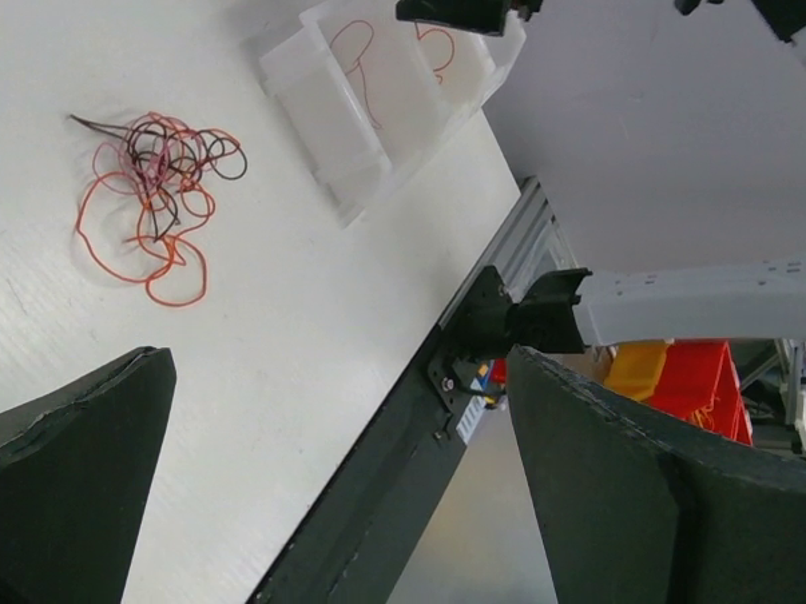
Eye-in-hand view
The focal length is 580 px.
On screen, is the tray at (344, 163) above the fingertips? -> Yes
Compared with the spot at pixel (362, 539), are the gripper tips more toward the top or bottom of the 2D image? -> Top
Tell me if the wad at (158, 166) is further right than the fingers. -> No
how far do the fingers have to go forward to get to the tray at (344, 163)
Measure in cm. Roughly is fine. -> Roughly 33 cm
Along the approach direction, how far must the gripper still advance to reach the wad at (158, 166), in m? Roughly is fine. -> Roughly 0.26 m
